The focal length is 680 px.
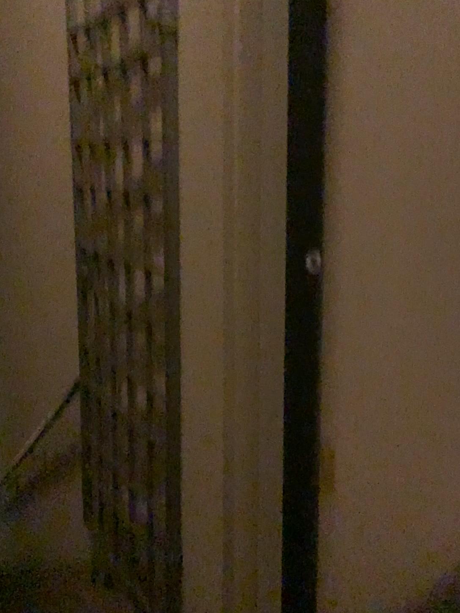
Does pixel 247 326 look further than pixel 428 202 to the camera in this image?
No

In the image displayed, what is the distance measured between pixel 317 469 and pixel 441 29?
4.18 ft

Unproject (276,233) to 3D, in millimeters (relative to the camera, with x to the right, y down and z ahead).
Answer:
(102, -161, 1484)

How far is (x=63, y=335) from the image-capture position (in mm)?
4190

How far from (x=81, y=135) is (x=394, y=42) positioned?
1.24 meters

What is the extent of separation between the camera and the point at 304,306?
153cm

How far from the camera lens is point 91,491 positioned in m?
2.91

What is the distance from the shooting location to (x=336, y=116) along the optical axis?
1.65 meters

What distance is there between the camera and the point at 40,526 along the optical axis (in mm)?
3987

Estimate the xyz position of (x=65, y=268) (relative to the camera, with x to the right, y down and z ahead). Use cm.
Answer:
(-97, -22, 401)

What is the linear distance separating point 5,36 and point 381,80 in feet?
10.6

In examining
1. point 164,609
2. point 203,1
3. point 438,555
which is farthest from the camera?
point 438,555

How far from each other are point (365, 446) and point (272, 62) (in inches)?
44.3

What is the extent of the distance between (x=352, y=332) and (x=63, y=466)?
7.95 ft

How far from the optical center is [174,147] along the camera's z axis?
1724 mm

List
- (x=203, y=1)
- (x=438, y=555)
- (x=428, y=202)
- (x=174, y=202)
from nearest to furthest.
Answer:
(x=203, y=1) → (x=174, y=202) → (x=428, y=202) → (x=438, y=555)

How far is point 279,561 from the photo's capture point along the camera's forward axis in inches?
65.7

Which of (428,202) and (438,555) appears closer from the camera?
(428,202)

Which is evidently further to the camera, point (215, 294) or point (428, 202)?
point (428, 202)

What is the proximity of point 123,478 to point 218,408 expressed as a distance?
873mm

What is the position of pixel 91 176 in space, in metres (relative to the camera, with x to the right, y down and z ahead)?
(-0.52, -0.49, 2.53)

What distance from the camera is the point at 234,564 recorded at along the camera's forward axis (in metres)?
1.77

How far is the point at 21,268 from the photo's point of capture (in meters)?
4.50
